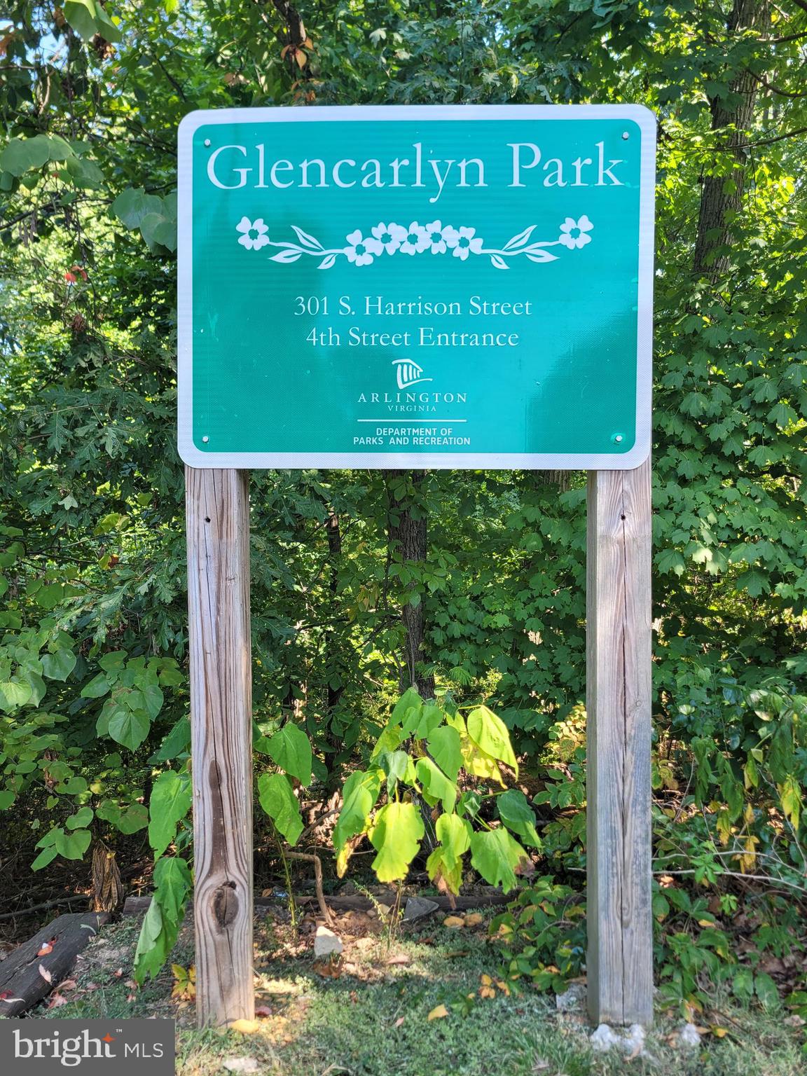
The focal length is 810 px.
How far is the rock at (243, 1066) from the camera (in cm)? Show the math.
Edges: (222, 1065), (258, 1065)
True size ≈ 8.7 cm
Apparent size = 258 - 222 = 36 px
Distance = focal length × true size / apparent size = 810 × 8.7 / 36 = 195.7 cm
